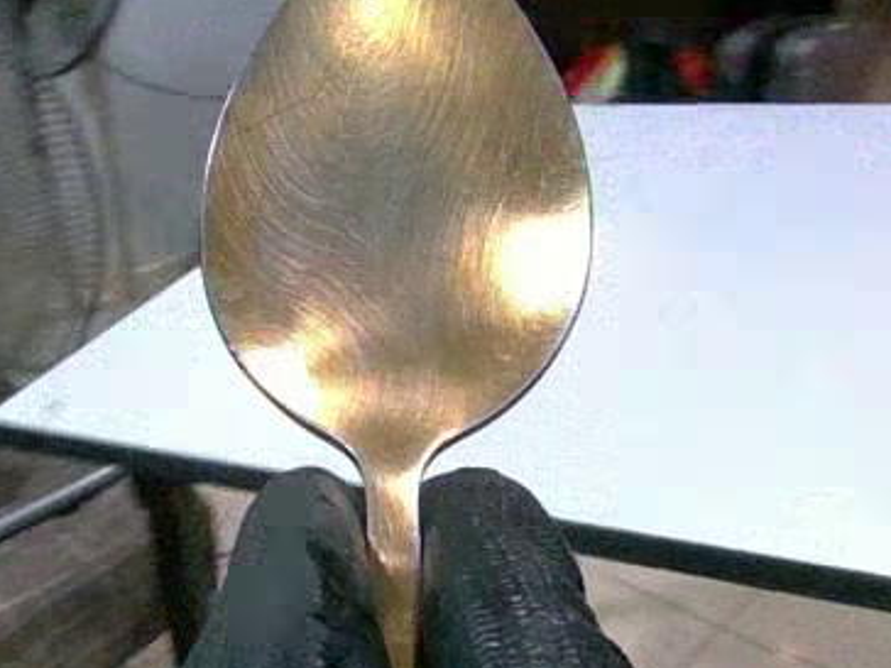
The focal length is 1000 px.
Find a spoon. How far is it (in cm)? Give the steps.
Location: (395, 209)
Endpoints: (205, 241), (536, 374)
Apparent size = √((536 - 205)² + (374 - 241)²) = 357 px
True size ≈ 4.1 cm
Distance from the camera = focal length · true size / apparent size = 1000 · 4.1 / 357 = 11.5 cm
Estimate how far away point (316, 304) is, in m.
0.113
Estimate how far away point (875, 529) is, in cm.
35.2
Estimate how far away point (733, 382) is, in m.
0.455
